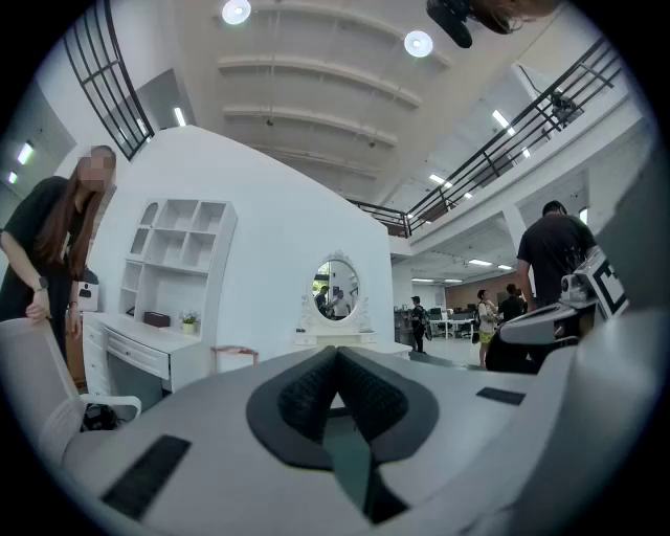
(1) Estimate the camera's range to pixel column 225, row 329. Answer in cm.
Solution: 111.6 cm.
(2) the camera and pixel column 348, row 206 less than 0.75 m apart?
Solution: No.
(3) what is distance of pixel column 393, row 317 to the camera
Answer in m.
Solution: 1.577 m from the camera.
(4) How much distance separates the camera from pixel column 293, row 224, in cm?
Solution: Depth: 155.8 cm.
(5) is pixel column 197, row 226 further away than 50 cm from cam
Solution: Yes.
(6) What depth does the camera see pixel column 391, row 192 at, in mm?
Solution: I'd say 5381 mm.
